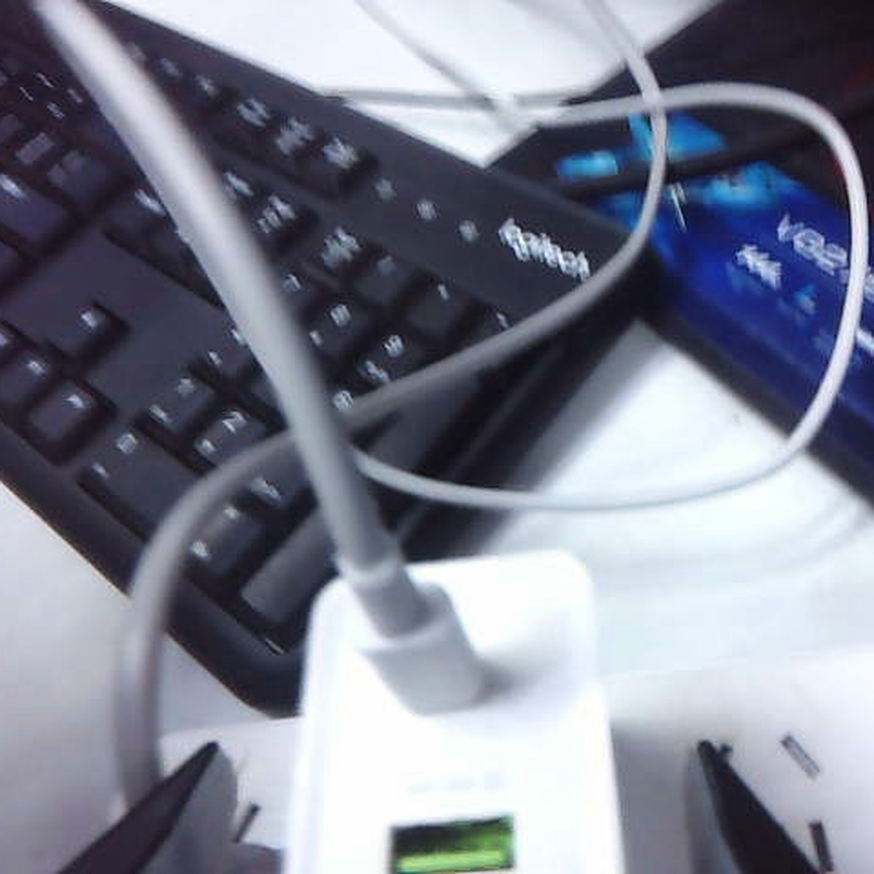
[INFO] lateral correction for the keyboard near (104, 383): Left
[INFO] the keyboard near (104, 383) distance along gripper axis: 12.2 cm
